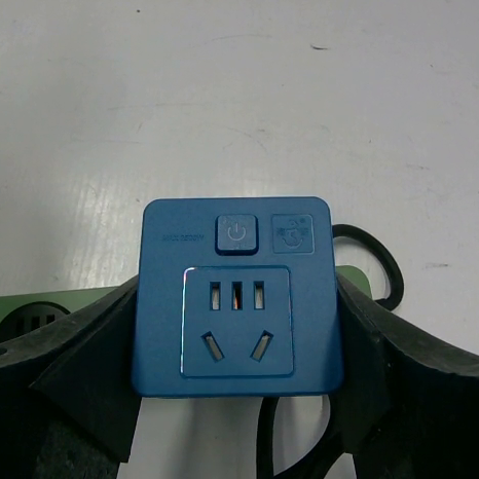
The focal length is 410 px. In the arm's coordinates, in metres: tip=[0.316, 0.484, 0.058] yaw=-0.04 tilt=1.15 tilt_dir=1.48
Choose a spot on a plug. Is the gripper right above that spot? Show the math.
Plug: at (237, 319)
Going straight down, the gripper lands at: (239, 280)
Gap right in the picture ≈ -0.002 m
Gap up in the picture ≈ -0.016 m
Picture right, in the arm's axes = (cos(yaw), sin(yaw)) = (cos(-0.04), sin(-0.04)) = (0.999, -0.040)
Picture up, in the arm's axes = (-sin(yaw), cos(yaw)) = (0.040, 0.999)
Move = gap right × picture right + gap up × picture up = -0.002 × (0.999, -0.040) + (-0.016) × (0.040, 0.999) = (-0.003, -0.016) m
Target = tip + move = (0.316, 0.484) + (-0.003, -0.016) = (0.313, 0.468) m
Length of the move = √((-0.003)² + (-0.016)²) = 0.016 m
Lined up (within 0.02 m)? 0.016 < 0.02, so yes
